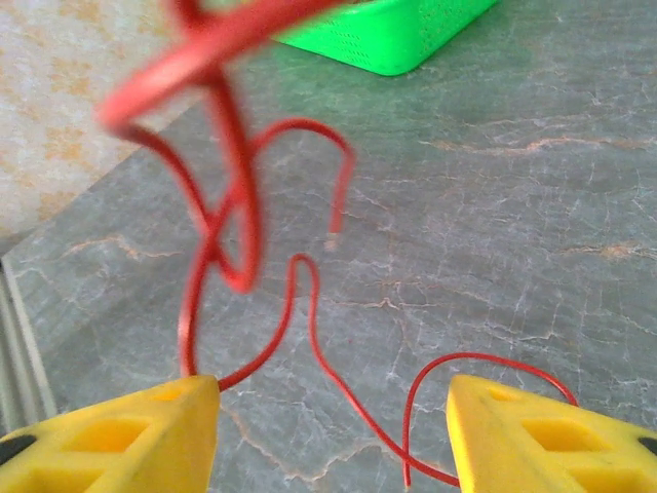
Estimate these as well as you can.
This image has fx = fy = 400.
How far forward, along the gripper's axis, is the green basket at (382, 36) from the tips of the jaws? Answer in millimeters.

375 mm

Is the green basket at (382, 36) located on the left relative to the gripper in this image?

No

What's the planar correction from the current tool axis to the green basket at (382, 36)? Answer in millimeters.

Right 49 mm, up 84 mm

